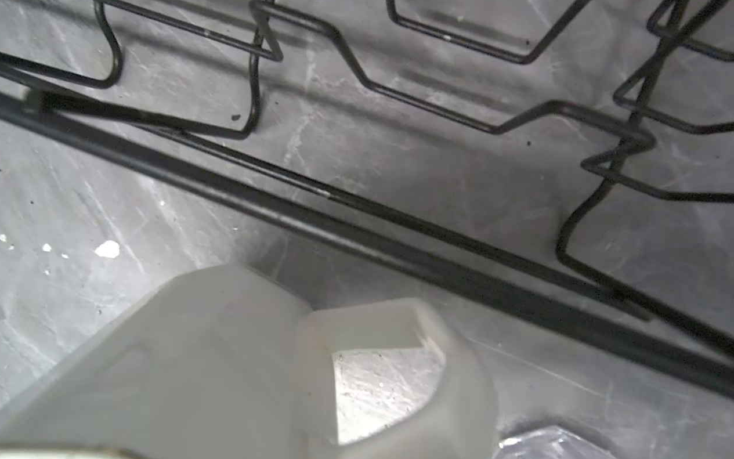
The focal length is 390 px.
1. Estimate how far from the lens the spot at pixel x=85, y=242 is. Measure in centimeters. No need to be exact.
From where the picture was taken, the spot at pixel x=85, y=242 is about 19 cm away.
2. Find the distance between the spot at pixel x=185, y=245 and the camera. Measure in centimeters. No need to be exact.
In this image, the depth of the spot at pixel x=185, y=245 is roughly 19 cm.
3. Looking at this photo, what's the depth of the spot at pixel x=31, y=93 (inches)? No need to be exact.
The distance from the camera to the spot at pixel x=31, y=93 is 3 in.
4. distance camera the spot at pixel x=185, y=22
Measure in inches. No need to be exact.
In this image, the depth of the spot at pixel x=185, y=22 is roughly 7 in.
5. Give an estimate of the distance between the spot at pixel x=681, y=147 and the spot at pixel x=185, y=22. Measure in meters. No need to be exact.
distance from the spot at pixel x=681, y=147 to the spot at pixel x=185, y=22 is roughly 0.22 m
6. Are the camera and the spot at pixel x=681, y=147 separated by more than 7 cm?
yes
